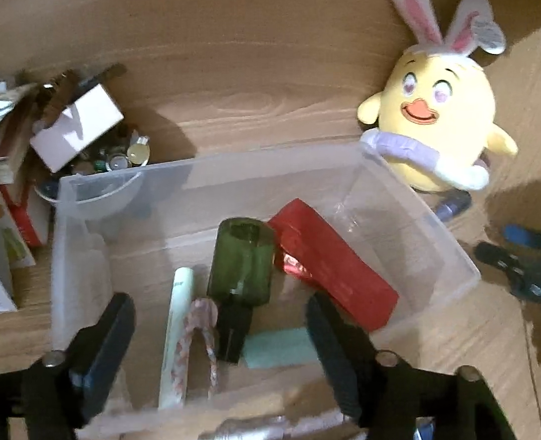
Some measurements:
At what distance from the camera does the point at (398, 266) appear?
Approximately 259 mm
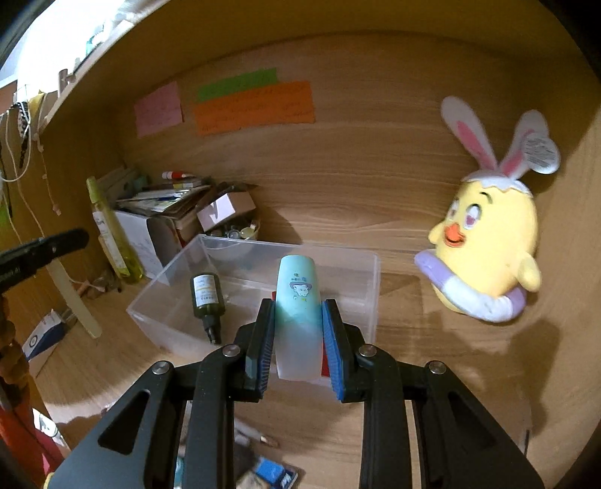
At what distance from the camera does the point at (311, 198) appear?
Approximately 368 mm
